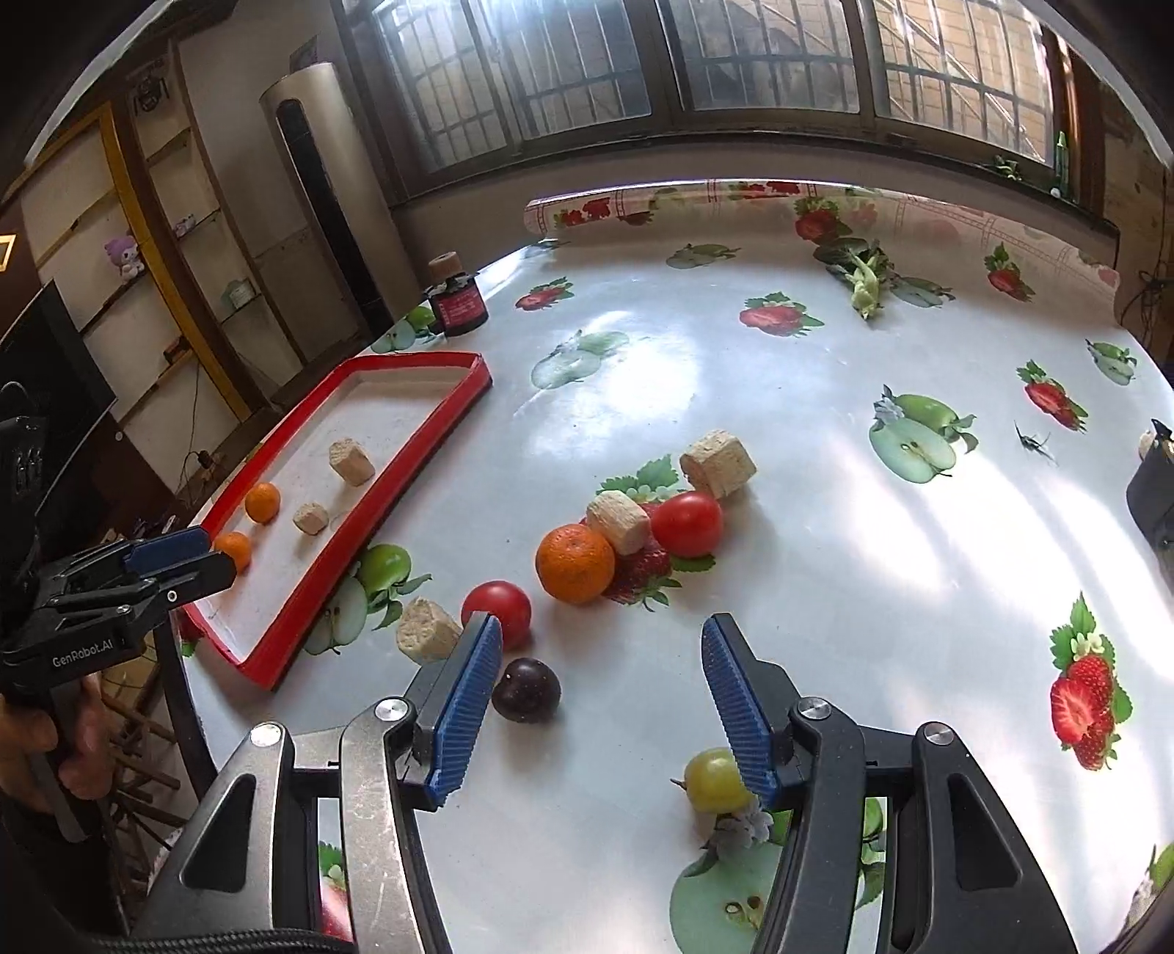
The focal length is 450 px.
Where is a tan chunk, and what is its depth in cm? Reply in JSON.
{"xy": [613, 514], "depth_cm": 21.7}
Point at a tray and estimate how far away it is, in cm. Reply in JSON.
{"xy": [397, 405], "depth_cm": 38.2}
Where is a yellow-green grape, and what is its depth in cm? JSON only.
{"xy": [715, 787], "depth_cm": 12.8}
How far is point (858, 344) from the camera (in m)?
0.306
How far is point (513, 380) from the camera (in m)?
0.368
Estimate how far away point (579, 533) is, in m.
0.205
